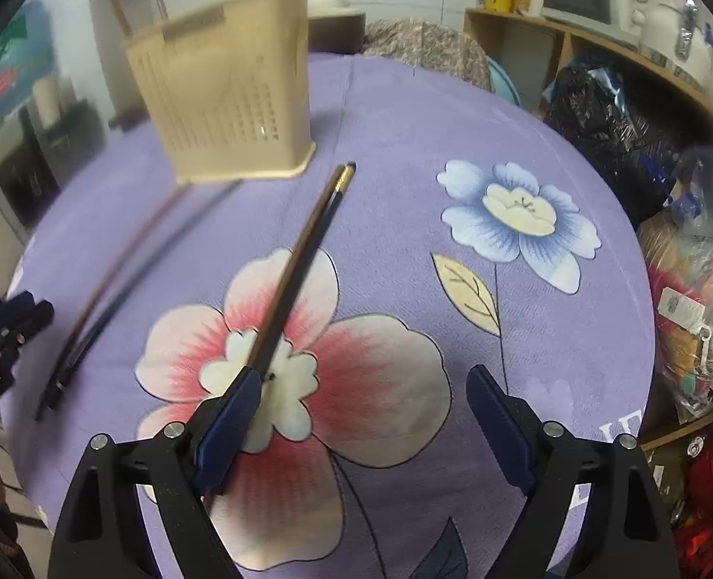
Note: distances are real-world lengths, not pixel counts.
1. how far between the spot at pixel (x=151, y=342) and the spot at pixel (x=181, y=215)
~0.114 meters
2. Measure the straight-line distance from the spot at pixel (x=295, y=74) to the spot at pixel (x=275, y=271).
~0.144 meters
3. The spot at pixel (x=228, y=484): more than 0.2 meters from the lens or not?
No
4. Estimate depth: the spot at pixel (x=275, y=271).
~0.168 meters
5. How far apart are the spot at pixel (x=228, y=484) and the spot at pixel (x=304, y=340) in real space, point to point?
~0.080 meters
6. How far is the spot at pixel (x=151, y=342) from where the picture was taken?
~0.141 meters
